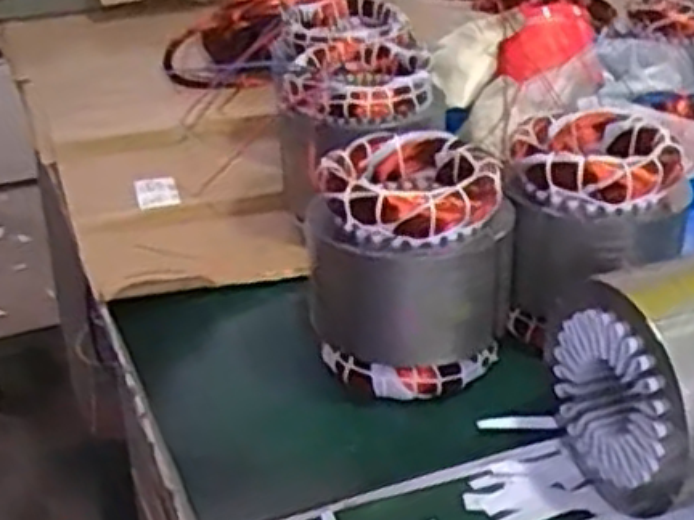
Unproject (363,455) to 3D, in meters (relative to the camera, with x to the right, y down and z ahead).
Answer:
(0.012, 0.132, 0.687)

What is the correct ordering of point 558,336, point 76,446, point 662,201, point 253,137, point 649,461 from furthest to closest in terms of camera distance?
point 76,446 → point 253,137 → point 662,201 → point 558,336 → point 649,461

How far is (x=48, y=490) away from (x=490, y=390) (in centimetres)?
129.1

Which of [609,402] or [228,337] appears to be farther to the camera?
[228,337]

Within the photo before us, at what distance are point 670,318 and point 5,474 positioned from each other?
1.556 metres

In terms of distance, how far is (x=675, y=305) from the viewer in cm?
60.2

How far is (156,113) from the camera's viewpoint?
1266 mm

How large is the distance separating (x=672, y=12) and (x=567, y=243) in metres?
0.607

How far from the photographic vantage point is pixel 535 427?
2.343 feet

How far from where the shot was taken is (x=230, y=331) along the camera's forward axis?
83.9 cm

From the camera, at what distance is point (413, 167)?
79.6 centimetres

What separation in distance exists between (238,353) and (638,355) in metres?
0.329

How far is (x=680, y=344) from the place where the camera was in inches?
22.87

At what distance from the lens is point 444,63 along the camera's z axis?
1.121 meters

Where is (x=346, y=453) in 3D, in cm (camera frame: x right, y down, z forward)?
(0.0, 13.1, 68.6)

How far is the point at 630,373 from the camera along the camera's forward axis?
615 mm

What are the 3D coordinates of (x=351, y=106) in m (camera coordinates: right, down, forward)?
(0.004, -0.136, 0.891)

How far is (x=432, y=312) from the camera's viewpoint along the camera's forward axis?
2.318 ft

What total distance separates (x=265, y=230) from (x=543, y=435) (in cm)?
43.4

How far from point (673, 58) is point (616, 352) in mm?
704

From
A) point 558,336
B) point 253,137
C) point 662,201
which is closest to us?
point 558,336

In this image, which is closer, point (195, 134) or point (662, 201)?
point (662, 201)
